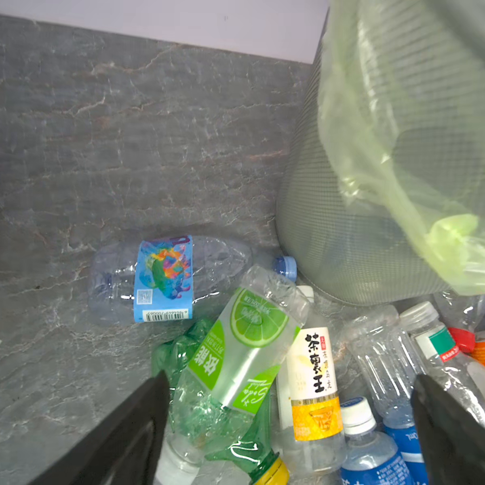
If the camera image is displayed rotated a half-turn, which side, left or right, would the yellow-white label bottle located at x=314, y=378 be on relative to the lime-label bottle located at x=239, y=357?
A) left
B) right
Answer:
A
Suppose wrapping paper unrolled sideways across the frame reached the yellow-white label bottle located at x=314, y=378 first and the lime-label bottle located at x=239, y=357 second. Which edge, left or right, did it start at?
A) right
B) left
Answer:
A
